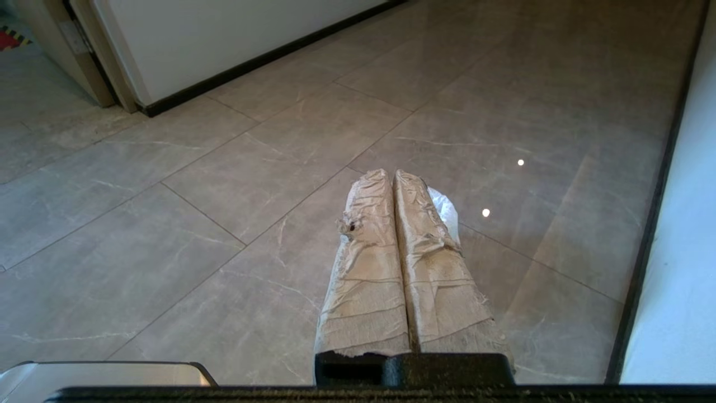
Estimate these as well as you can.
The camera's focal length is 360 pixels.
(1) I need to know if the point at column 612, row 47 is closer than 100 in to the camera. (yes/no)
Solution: yes
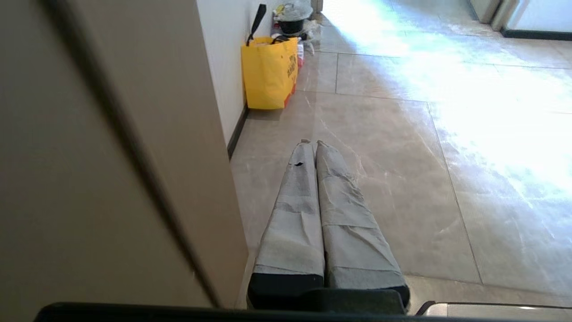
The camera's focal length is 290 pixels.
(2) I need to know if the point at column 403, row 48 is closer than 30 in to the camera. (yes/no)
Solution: no
